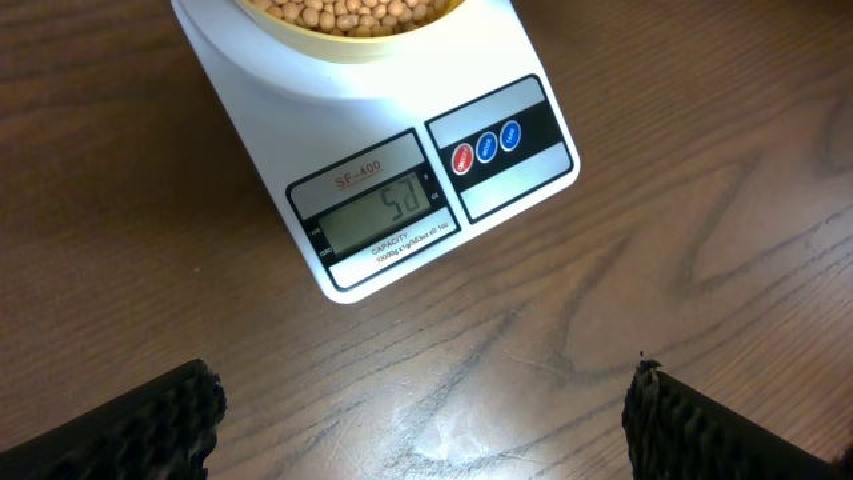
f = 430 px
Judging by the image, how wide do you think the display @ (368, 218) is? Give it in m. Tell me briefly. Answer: I'd say 0.020 meters.
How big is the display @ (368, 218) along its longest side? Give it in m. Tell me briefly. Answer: Best guess, 0.051 meters.
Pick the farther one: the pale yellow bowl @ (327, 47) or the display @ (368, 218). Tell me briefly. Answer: The display is more distant.
